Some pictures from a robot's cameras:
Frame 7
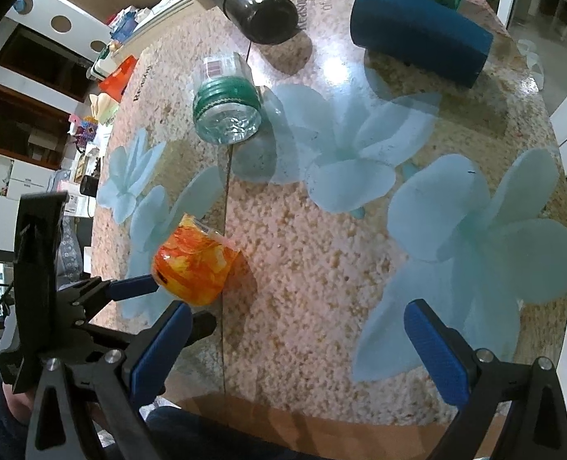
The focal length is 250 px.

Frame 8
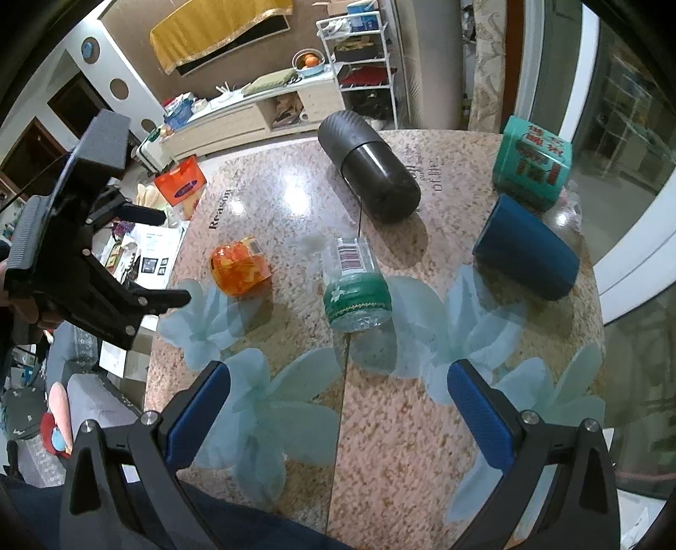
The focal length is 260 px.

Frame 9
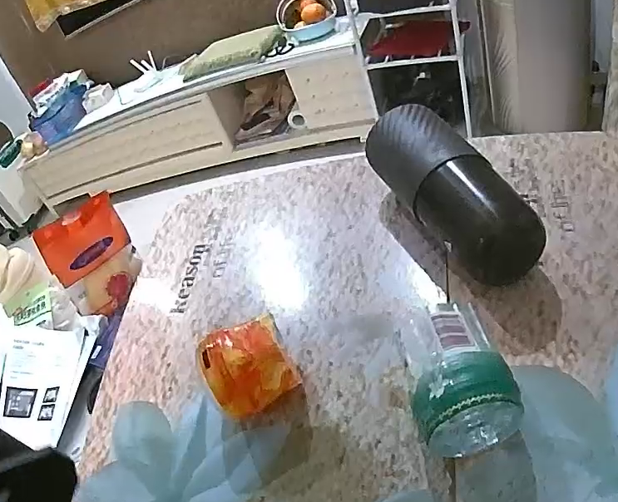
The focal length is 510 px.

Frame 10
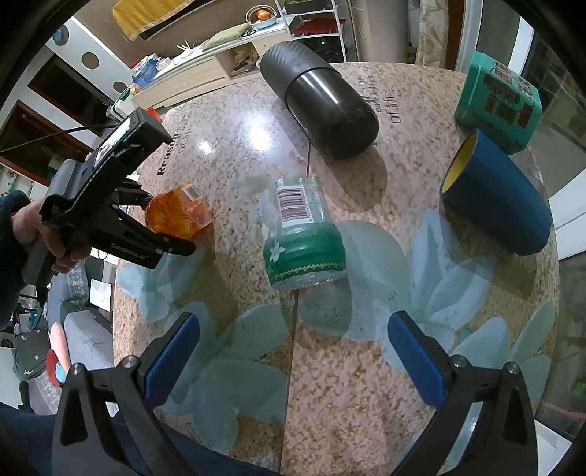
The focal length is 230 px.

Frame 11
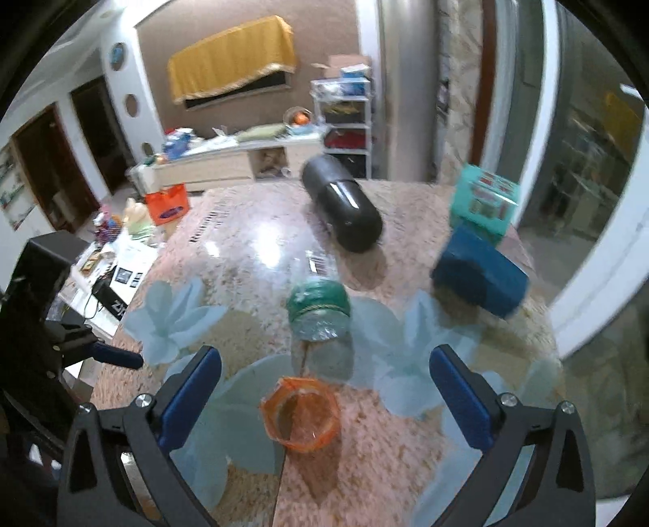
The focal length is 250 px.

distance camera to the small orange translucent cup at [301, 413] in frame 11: 221 mm
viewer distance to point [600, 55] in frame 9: 1518 mm
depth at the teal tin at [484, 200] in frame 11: 279 mm
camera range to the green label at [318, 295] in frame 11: 231 mm
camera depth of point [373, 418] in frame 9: 336 mm
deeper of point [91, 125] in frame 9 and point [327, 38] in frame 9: Point [91, 125] in frame 9
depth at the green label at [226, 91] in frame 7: 187 mm
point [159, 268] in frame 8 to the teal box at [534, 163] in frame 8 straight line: 1078 mm
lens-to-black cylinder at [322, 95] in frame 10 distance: 175 mm
